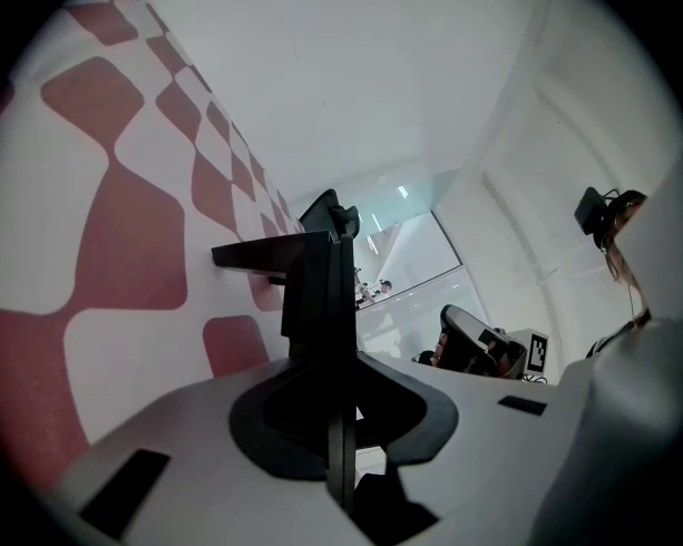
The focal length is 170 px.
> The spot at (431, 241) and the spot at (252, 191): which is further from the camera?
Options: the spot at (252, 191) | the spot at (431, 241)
the spot at (431, 241)
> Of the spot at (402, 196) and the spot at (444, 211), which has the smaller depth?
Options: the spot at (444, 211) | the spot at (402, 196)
the spot at (402, 196)
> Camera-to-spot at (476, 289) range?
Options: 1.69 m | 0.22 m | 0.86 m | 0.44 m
1.69 m
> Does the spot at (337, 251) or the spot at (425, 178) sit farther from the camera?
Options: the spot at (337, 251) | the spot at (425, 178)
the spot at (425, 178)
